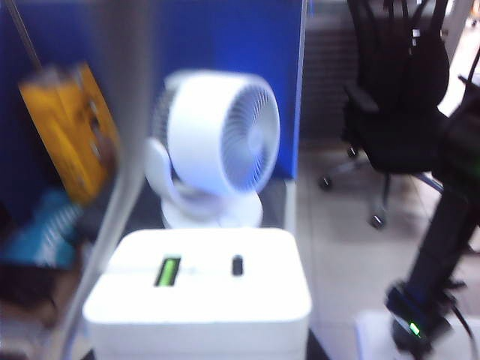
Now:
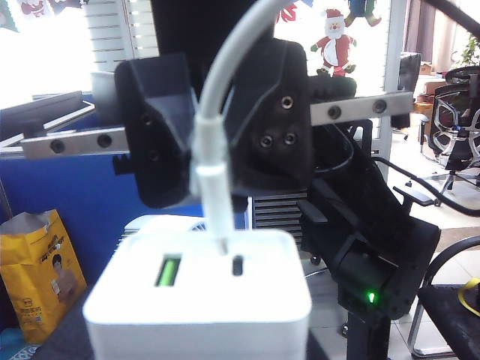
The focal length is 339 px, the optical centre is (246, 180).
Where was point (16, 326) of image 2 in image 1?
[60, 186]
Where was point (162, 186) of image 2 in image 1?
moved
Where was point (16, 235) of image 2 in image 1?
[49, 91]
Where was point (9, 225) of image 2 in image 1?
[40, 80]
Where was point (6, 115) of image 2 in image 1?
out of view
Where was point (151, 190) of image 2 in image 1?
moved
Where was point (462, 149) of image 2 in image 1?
out of view
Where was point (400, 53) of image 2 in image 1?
out of view
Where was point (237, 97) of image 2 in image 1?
out of view
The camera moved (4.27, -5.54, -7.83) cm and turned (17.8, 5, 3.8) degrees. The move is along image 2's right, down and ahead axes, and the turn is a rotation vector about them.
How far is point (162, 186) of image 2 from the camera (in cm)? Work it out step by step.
Match in image 1: it moved, so can't triangulate
Depth ≈ 14.7 cm
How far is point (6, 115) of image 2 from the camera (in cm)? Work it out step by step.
Match in image 1: out of view, so can't triangulate
Depth ≈ 104.8 cm
